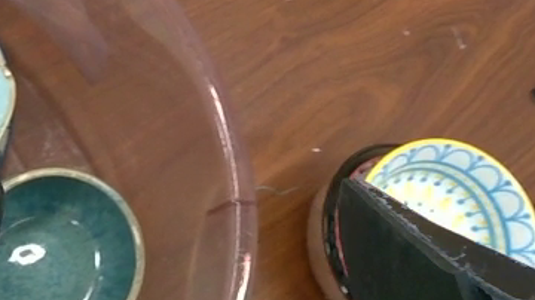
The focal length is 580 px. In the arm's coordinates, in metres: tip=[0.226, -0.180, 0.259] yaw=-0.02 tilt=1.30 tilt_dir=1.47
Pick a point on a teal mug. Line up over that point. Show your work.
Teal mug: pixel (66, 275)
Where the gripper would land: (73, 292)
Error right in the image ≈ -0.005 m
Error up in the image ≈ 0.011 m
Image right, in the arm's axes = (cos(yaw), sin(yaw)) = (cos(-0.02), sin(-0.02)) = (1.000, -0.020)
Image up, in the arm's axes = (-sin(yaw), cos(yaw)) = (0.020, 1.000)
Move = error right × image right + error up × image up = -0.005 × (1.000, -0.020) + 0.011 × (0.020, 1.000) = (-0.005, 0.011) m
Goal = tip + move = (0.226, -0.180) + (-0.005, 0.011) = (0.221, -0.169) m
Distance to move = √((-0.005)² + 0.011²) = 0.012 m
Lined up already (within 0.02 m)? 0.012 < 0.02, so yes
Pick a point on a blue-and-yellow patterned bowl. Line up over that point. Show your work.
Blue-and-yellow patterned bowl: pixel (446, 180)
Where the gripper would land: (73, 292)
Error right in the image ≈ 0.230 m
Error up in the image ≈ 0.072 m
Image right, in the arm's axes = (cos(yaw), sin(yaw)) = (cos(-0.02), sin(-0.02)) = (1.000, -0.020)
Image up, in the arm's axes = (-sin(yaw), cos(yaw)) = (0.020, 1.000)
Move = error right × image right + error up × image up = 0.230 × (1.000, -0.020) + 0.072 × (0.020, 1.000) = (0.231, 0.067) m
Goal = tip + move = (0.226, -0.180) + (0.231, 0.067) = (0.457, -0.113) m
Distance to move = √(0.231² + 0.067²) = 0.241 m
Lined up already (within 0.02 m)? 0.241 ≥ 0.02, so no
